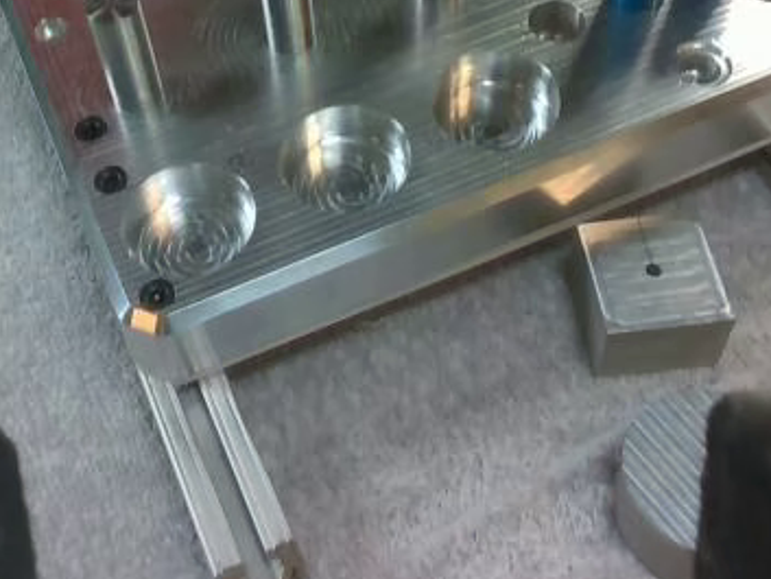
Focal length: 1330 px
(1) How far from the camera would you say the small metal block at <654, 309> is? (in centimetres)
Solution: Estimated at 40.2cm.
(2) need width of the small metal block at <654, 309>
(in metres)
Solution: Looks like 0.045m.
